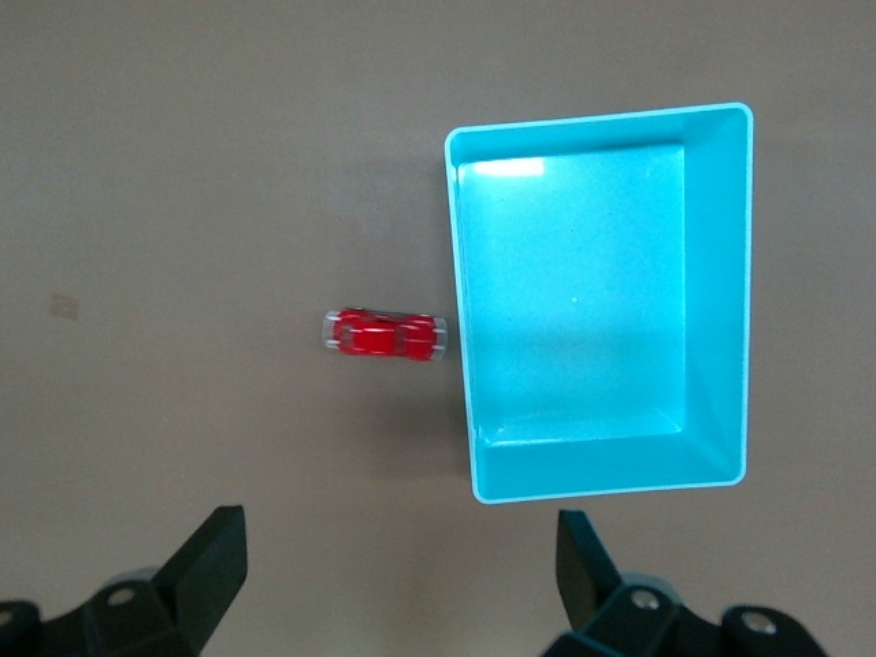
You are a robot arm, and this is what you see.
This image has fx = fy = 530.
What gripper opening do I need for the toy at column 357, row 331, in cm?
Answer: 4.2 cm
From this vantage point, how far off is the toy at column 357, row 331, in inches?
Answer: 19.2 in
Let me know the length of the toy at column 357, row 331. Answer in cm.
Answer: 12.1 cm
